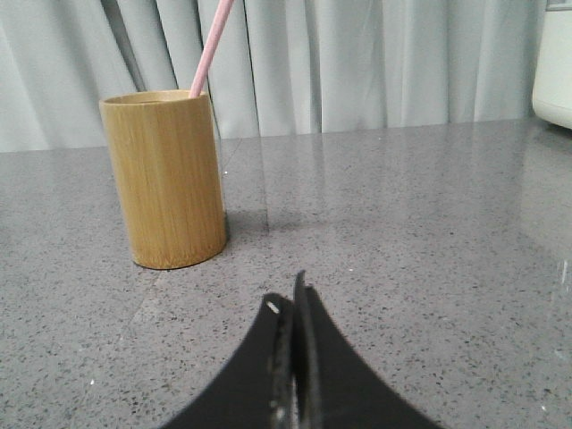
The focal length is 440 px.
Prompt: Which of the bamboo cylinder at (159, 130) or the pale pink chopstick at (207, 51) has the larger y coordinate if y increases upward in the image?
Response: the pale pink chopstick

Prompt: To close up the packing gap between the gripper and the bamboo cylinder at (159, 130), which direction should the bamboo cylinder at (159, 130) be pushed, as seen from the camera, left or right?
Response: right

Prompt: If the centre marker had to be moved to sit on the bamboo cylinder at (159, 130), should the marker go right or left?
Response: left

